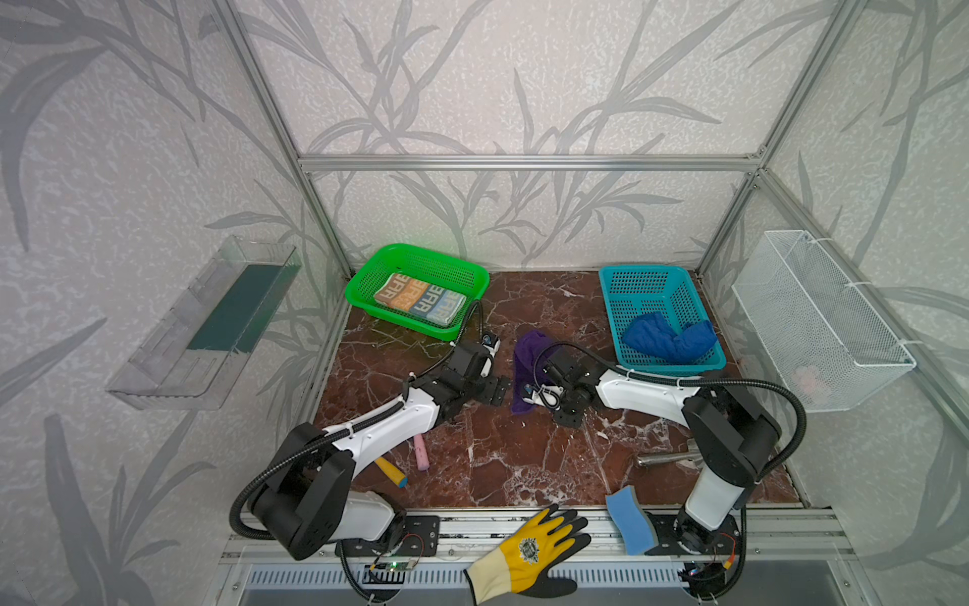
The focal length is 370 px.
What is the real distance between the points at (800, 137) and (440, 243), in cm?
97.8
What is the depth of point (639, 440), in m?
0.883
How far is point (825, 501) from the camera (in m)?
0.803
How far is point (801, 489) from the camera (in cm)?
85.7
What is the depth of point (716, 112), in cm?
89.7
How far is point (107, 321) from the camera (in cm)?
53.0
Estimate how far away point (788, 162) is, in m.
0.911
